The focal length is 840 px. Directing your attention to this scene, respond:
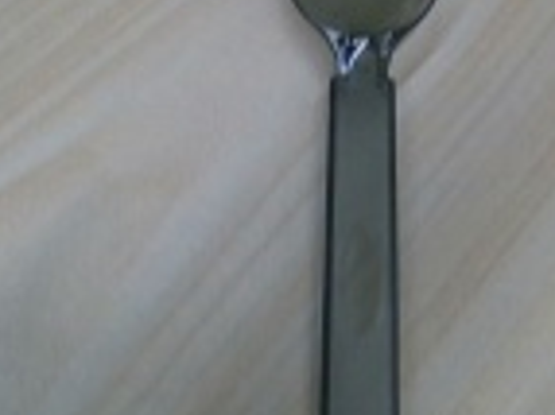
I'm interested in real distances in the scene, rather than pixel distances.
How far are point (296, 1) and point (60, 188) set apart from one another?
2.10 inches

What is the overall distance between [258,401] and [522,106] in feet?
0.226

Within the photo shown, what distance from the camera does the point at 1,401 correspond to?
0.129 metres

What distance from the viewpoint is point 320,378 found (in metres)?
0.128

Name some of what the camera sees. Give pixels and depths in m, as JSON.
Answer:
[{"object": "dark translucent plastic spork", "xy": [359, 261], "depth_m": 0.132}]

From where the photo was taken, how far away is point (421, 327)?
13.1cm

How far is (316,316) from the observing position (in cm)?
13.2

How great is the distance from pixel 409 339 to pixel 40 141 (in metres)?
0.072

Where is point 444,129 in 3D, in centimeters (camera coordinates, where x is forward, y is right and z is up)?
(14.6, 2.9, 1.4)

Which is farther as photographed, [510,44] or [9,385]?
[510,44]

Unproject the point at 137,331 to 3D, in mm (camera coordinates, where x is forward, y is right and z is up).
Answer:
(133, -21, -19)

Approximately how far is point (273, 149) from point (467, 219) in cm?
3.5

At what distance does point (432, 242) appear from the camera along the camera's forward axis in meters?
0.137

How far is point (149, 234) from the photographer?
14.0 centimetres

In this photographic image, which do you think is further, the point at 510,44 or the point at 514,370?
the point at 510,44

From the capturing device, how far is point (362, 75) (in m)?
0.146

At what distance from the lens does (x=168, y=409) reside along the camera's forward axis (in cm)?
12.7
